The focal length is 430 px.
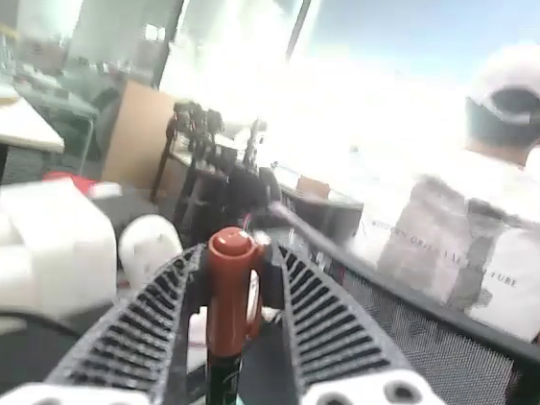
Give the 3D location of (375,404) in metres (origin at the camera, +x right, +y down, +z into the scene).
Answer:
(0.018, 0.034, 0.074)

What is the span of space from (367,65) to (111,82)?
1.67 metres

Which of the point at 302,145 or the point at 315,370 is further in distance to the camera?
the point at 302,145

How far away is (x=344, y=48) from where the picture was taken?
295.7 cm

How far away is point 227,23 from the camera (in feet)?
10.13

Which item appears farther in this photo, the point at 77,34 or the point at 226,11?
the point at 226,11

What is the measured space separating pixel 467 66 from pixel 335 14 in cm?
95.2

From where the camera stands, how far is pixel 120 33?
8.891 ft

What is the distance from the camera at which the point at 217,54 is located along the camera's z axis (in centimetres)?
309.1

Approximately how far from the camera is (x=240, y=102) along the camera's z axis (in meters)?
3.19

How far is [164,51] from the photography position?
2946 mm

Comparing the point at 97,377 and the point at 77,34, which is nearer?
the point at 97,377

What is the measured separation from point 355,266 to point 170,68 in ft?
8.75

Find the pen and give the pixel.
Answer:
(231, 289)

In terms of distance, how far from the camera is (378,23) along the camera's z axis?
284.3 cm

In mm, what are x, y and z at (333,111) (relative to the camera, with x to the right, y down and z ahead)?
(438, -628, 3003)

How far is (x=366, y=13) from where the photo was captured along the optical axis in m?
2.88

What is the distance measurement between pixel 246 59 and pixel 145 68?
0.73 meters
